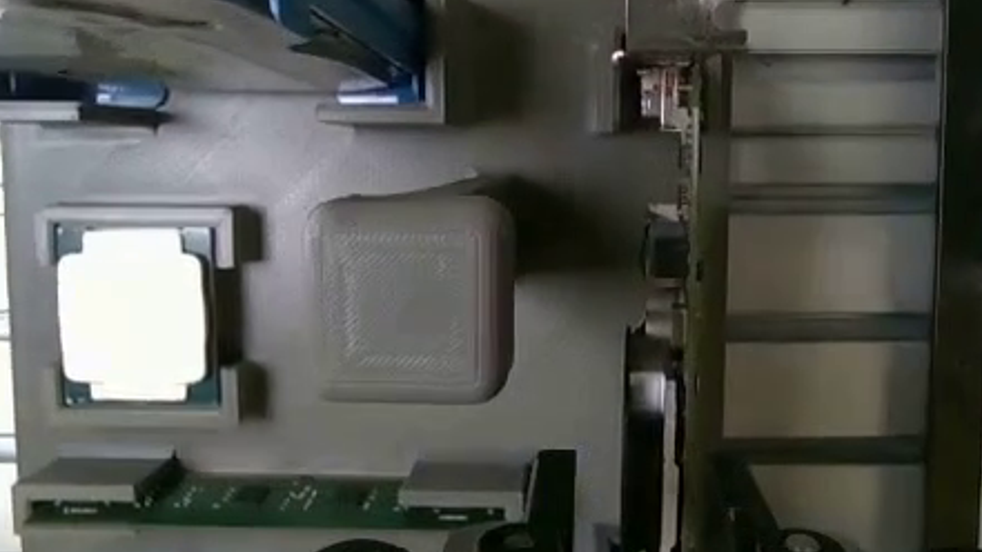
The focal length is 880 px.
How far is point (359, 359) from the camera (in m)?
0.122
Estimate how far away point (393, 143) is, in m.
0.260
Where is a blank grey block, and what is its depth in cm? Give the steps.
Location: (413, 272)
Endpoints: (410, 196), (410, 401)
Size in the image = 401 - 196 = 205 px
True size ≈ 2.9 cm
Distance = focal length · true size / size in the image = 880 · 2.9 / 205 = 12.4 cm
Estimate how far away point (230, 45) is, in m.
0.172
